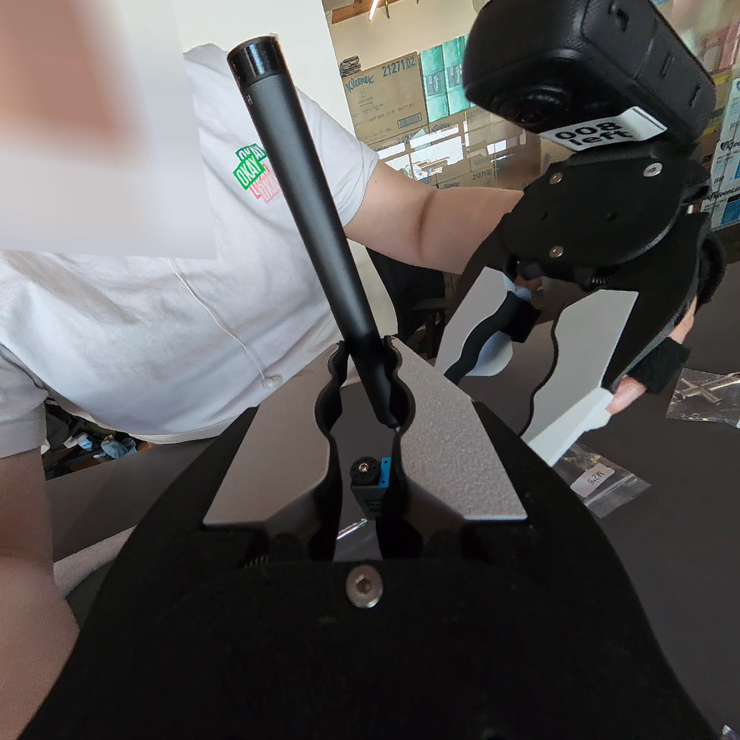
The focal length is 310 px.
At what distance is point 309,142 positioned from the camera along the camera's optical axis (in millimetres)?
99

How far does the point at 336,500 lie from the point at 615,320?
0.205 metres

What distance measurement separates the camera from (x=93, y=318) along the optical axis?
0.893ft

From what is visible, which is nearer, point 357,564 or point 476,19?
point 357,564

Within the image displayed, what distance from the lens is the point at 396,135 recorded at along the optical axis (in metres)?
1.971

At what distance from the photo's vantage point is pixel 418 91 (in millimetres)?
1882

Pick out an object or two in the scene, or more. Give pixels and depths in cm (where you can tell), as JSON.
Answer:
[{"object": "black screwdriver", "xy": [304, 200], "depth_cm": 10.4}, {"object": "bracket", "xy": [384, 472]}]

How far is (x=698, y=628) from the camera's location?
0.455ft

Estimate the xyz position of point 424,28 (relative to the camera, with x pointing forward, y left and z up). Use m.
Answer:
(4.068, -0.715, 4.472)

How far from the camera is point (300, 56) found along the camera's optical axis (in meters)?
1.658

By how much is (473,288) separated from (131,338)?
0.988 feet

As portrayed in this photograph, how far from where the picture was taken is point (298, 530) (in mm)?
69

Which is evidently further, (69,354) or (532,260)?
(69,354)

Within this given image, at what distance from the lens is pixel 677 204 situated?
0.118 metres

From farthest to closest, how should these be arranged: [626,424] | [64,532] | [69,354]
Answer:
[64,532] > [69,354] > [626,424]

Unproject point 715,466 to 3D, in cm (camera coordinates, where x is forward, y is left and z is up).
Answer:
(19.0, -21.1, -5.9)

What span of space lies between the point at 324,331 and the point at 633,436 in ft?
0.965

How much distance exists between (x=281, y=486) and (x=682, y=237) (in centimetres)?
16.6
